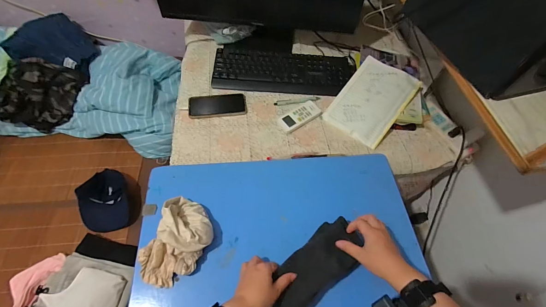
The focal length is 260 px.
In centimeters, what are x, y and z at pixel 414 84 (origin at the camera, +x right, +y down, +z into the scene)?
(41.3, -20.1, 76.2)

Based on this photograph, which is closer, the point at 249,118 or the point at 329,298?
the point at 329,298

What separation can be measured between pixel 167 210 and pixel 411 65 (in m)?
0.818

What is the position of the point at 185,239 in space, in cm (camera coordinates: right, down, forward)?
(-16.2, 15.9, 48.2)

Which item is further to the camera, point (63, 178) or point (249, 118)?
point (63, 178)

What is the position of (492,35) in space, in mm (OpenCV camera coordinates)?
(319, -172, 380)

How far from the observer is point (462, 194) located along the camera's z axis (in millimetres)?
804

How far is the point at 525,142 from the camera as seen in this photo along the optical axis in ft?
1.179

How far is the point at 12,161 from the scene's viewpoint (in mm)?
1013

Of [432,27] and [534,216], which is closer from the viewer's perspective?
[432,27]

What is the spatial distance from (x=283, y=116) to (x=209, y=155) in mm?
233

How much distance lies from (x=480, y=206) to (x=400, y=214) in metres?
0.332

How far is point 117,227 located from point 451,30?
1.070m

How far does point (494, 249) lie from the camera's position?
0.702 meters

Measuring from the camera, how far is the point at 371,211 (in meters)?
0.611

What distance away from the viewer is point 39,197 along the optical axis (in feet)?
3.131

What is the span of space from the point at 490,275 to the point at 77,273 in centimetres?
115.7

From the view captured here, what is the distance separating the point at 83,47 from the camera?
1098 millimetres

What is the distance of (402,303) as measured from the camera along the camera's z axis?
386 mm

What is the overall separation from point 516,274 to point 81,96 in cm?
151.2

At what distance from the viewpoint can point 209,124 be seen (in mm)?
741

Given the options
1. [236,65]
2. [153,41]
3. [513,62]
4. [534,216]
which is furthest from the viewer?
[153,41]

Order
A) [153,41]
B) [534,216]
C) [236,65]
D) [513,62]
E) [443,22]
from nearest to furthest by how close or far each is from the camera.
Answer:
1. [513,62]
2. [443,22]
3. [534,216]
4. [236,65]
5. [153,41]
